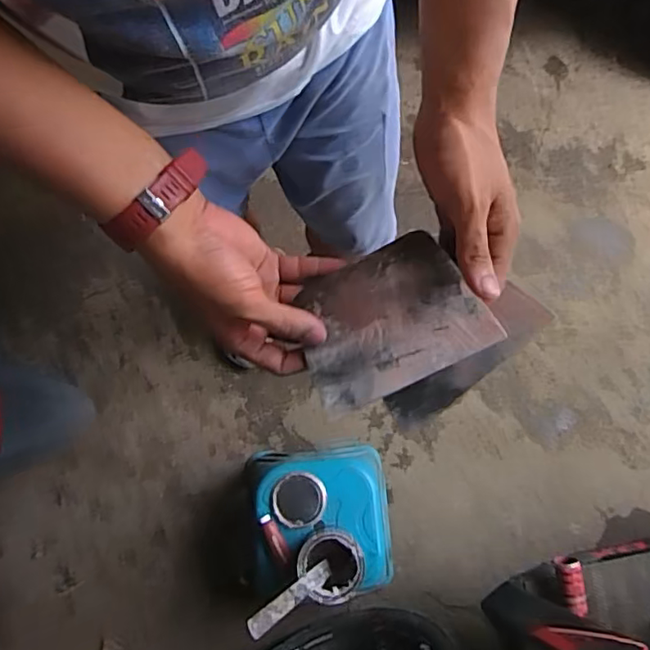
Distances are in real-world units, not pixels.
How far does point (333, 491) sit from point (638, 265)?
3.106 ft

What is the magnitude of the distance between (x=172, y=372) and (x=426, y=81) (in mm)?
1020

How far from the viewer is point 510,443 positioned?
125.0cm

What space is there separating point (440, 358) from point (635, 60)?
1.485 m

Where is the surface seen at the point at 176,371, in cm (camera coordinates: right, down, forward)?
(-33.8, 10.5, 128.2)

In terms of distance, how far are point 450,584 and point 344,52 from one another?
105.1 cm

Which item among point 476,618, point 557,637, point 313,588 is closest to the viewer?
point 557,637

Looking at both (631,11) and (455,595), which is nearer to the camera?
(455,595)

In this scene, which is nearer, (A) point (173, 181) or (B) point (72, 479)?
(A) point (173, 181)

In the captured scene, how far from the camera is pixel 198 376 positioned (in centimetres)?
128.0

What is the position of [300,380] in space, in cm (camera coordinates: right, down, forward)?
(-5.5, 12.5, 127.2)

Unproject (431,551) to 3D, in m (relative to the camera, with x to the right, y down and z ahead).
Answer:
(0.225, 0.480, 1.192)

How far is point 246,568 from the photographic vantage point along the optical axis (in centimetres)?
114.8

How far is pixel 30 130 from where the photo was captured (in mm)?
334

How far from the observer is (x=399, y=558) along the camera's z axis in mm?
1187

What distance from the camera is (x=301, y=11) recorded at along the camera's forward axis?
382 millimetres

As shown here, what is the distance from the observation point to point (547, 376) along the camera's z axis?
4.202 feet

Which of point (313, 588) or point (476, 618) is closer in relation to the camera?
point (313, 588)

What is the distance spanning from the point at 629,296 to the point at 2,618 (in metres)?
1.546

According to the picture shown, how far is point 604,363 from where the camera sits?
1311mm

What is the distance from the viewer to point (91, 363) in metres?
1.305

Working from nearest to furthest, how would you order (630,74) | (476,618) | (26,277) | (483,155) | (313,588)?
(483,155) < (313,588) < (476,618) < (26,277) < (630,74)

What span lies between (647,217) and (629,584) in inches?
35.94
